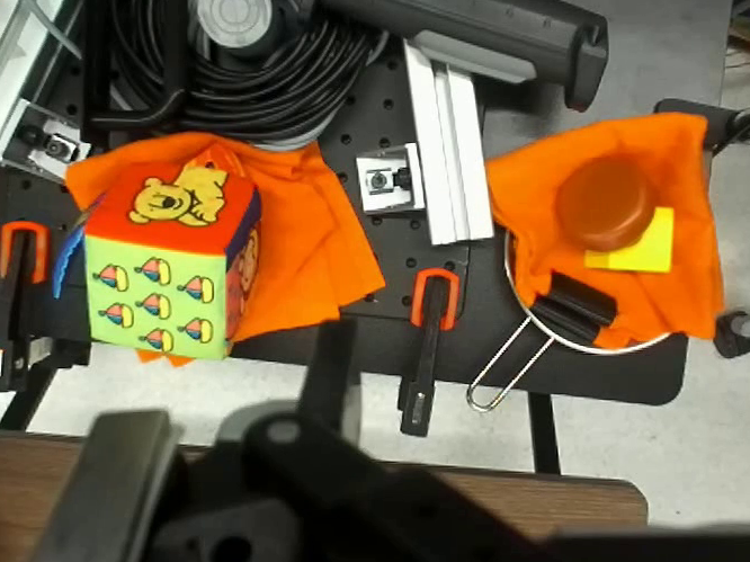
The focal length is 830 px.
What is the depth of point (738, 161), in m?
1.254
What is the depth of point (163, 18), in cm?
49.0
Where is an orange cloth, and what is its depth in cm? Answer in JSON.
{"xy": [671, 303], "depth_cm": 53.9}
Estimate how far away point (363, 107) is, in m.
0.534
